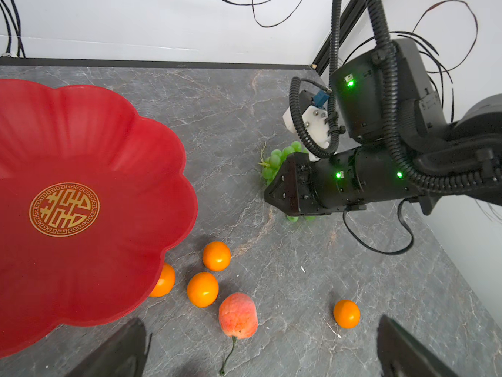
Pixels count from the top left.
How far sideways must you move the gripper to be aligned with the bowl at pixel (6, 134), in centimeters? left 26.1
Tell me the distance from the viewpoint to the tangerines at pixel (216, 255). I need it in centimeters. 28.4
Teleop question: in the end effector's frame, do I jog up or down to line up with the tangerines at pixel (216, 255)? down
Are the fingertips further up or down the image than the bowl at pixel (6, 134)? down
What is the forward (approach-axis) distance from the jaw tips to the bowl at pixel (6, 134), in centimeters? 19.3
